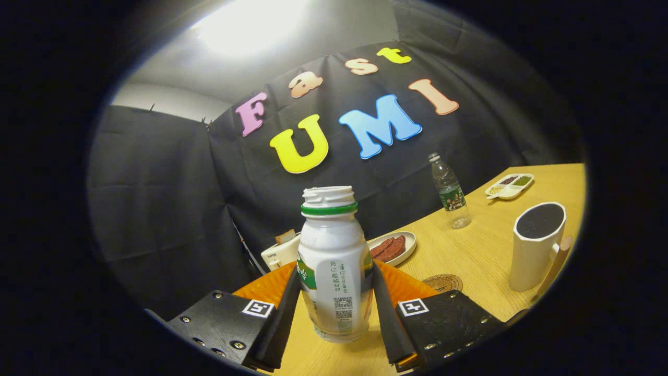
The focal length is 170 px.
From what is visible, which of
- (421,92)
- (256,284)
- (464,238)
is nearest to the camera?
(256,284)

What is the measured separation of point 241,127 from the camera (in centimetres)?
86.4

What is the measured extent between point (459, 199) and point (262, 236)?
35.89 inches

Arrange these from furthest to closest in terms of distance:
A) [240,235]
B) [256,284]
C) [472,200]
1. [240,235]
2. [472,200]
3. [256,284]

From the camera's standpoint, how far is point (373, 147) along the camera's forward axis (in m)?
0.70

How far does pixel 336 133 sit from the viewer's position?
29.15 inches

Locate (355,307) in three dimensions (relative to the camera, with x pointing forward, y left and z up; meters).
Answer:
(0.094, -0.011, -0.090)

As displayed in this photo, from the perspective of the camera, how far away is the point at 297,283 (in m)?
0.11

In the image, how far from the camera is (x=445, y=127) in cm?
61.3

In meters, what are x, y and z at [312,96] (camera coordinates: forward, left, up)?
(0.762, 0.150, 0.595)

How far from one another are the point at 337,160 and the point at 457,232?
579 millimetres

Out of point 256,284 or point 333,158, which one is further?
point 333,158

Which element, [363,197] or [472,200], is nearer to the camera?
[472,200]

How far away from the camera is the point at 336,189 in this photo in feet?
0.33

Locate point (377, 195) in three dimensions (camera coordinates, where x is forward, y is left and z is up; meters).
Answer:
(0.710, -0.156, -0.004)

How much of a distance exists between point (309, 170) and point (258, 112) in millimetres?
571

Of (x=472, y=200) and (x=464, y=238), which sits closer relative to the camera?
(x=464, y=238)

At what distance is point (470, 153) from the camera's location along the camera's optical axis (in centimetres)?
59.2

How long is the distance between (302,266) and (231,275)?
0.90 metres

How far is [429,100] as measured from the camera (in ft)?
2.04

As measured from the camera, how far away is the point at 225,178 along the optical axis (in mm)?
864

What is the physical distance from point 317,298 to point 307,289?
1.0 cm

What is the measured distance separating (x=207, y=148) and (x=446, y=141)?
1.40 meters
